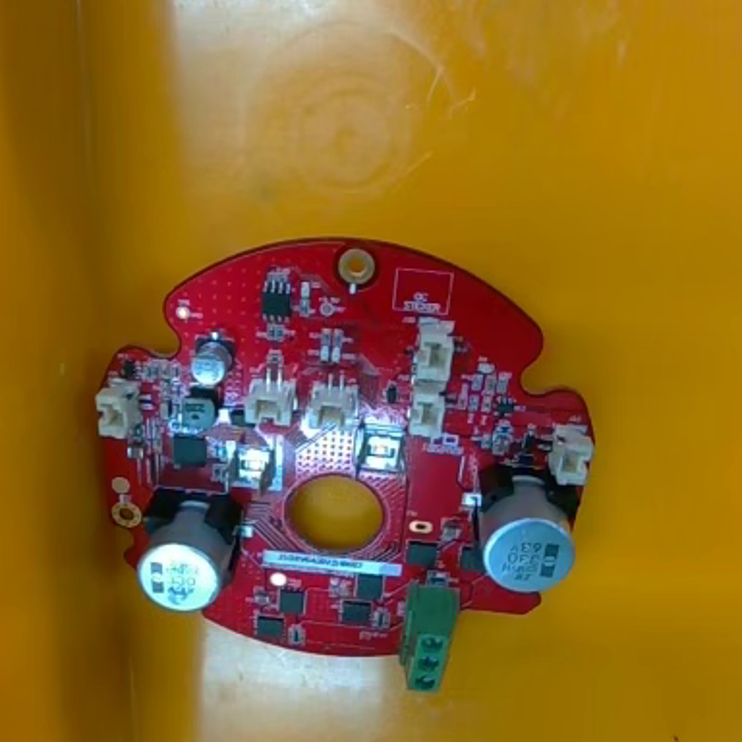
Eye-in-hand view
1. With the white strip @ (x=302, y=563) as the goal, is the required motion of the circuit board @ (x=416, y=383) to the left or to the right in the image?
left
2. For the white strip, the stationary target, which direction must the green connector be moved horizontally in the image?
left
3. To reach the white strip, which way would the grey capacitor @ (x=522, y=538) need to slide across the image, right or left?
left
